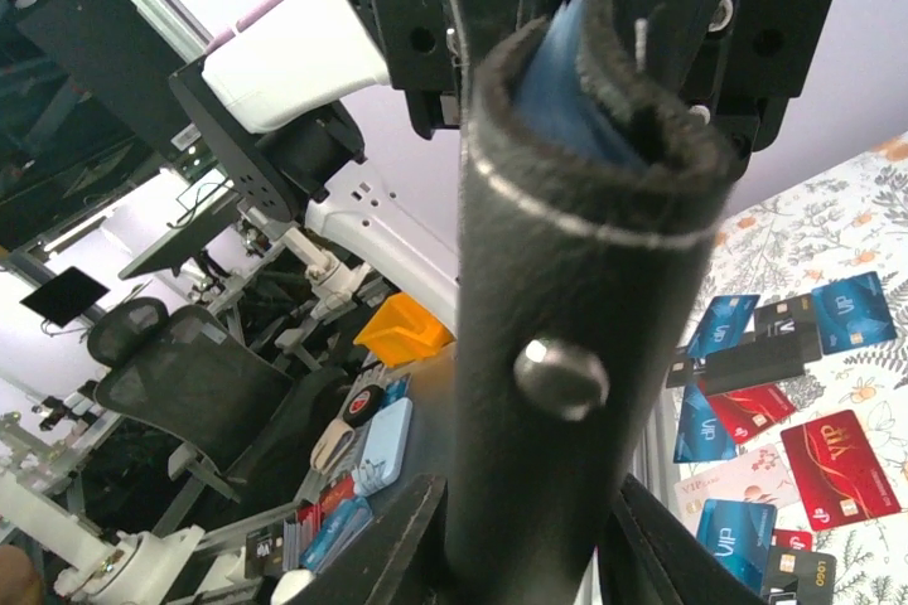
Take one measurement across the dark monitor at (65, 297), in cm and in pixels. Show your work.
Physical span: about 24.2 cm
Edges: (52, 279), (80, 316)
Apparent span = sqrt((80 - 52)^2 + (316 - 279)^2) = 46 px
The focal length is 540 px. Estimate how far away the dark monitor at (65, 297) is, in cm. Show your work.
Distance from the camera = focal length * physical span / apparent span = 540 * 24.2 / 46 = 284.1 cm
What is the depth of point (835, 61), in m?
0.578
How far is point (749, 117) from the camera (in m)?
0.134
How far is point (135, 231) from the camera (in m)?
3.487
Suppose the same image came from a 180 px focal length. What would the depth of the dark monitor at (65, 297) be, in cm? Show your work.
Distance from the camera = focal length * physical span / apparent span = 180 * 24.2 / 46 = 94.7 cm
